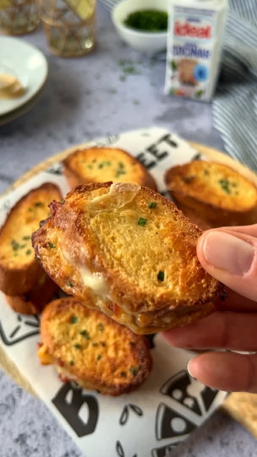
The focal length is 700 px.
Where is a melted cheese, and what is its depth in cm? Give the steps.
Location: (114, 197)
Edges: (88, 210), (139, 185)
Size in pixels = √((139 − 88)² + (210 − 185)²) = 57 px
Real size ≈ 2.5 cm
Distance from the camera = focal length × real size / size in pixels = 700 × 2.5 / 57 = 30.7 cm
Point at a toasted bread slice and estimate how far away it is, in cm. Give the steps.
Location: (127, 256)
Edges: (51, 211), (214, 307)
Size in pixels = √((214 − 51)² + (307 − 211)²) = 189 px
Real size ≈ 7.9 cm
Distance from the camera = focal length × real size / size in pixels = 700 × 7.9 / 189 = 29.3 cm
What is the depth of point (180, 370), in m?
0.357
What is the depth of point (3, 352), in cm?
36.3
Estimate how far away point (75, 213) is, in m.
0.292
